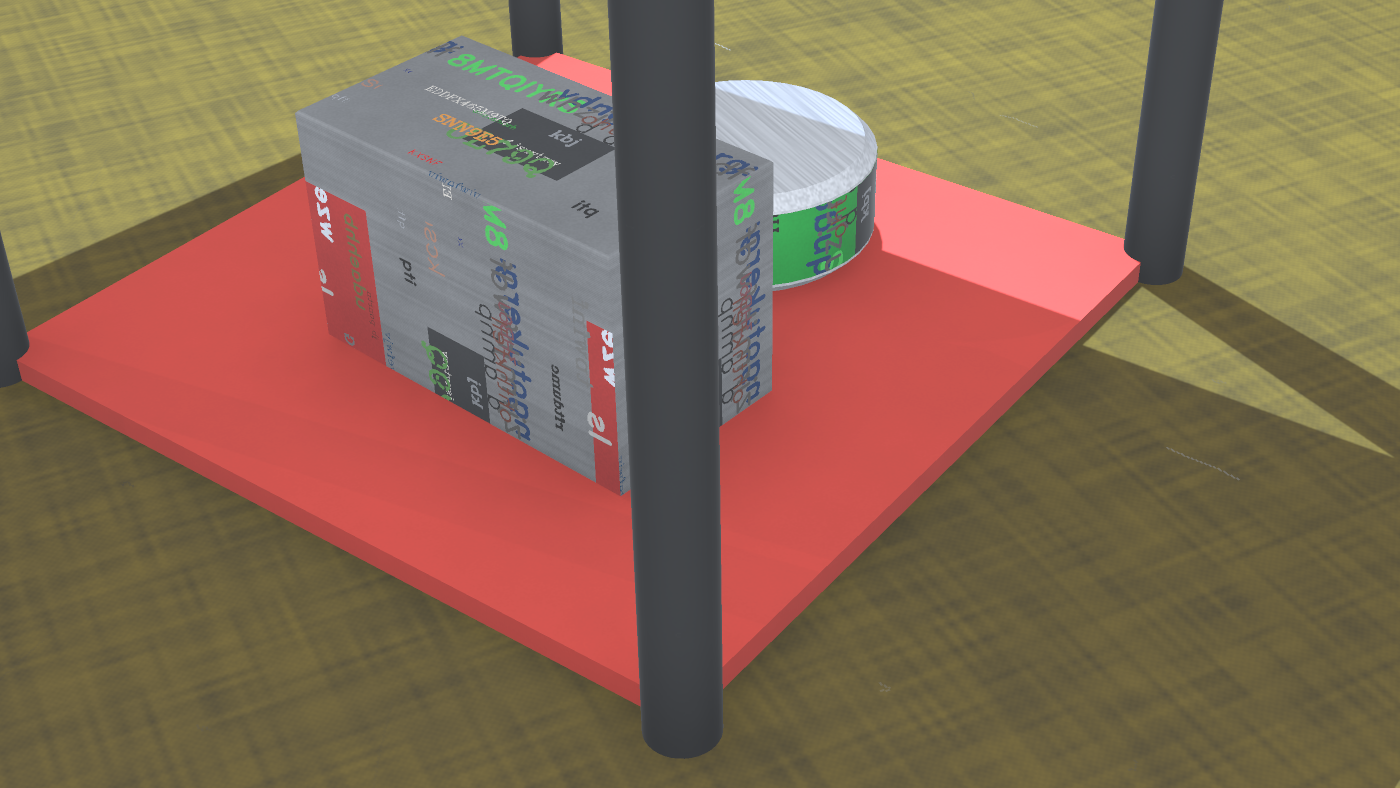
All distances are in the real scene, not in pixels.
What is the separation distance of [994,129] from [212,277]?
0.929 feet

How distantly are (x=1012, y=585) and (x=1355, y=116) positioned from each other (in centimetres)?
30.0

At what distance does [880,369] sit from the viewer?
0.578 metres

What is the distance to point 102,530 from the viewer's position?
53.5 cm

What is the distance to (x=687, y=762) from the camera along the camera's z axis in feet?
1.515

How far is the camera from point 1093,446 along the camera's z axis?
0.558 meters

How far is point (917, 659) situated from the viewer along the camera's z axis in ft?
1.603

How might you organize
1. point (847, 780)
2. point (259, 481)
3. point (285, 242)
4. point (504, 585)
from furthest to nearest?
1. point (285, 242)
2. point (259, 481)
3. point (504, 585)
4. point (847, 780)

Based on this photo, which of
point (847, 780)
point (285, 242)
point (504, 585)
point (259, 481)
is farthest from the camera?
point (285, 242)

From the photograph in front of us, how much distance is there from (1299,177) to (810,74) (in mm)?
186

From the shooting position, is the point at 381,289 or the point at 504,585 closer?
the point at 504,585

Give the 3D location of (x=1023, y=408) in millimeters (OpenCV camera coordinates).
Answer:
(95, 4, 573)

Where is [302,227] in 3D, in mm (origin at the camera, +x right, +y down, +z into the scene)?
(-132, -55, 649)

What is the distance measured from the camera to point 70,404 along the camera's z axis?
0.582 m

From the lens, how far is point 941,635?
0.496 meters

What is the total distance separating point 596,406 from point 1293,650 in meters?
0.188

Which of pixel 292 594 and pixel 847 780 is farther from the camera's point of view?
pixel 292 594

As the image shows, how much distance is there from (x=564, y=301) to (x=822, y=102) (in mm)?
169

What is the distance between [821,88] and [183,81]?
0.805 feet

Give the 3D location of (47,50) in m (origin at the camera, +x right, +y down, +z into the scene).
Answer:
(-0.259, -0.137, 0.778)

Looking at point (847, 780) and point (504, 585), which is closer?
point (847, 780)

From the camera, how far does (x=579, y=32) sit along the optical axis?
78.4 cm

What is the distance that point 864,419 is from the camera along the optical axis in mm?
558
